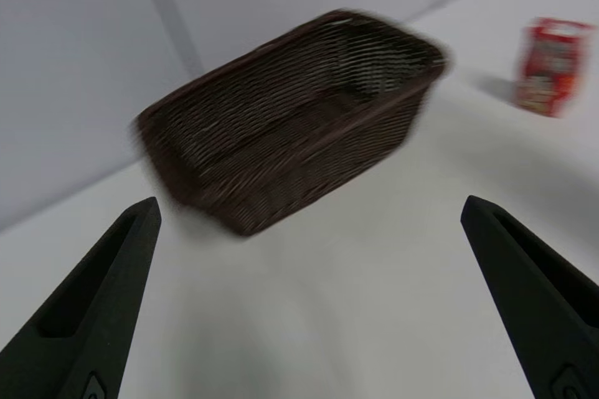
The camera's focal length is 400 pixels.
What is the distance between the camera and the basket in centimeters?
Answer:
52.7
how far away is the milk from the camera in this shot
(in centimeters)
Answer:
39.3
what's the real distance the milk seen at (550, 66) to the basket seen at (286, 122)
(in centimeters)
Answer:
29.4
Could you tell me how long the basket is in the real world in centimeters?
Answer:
28.8
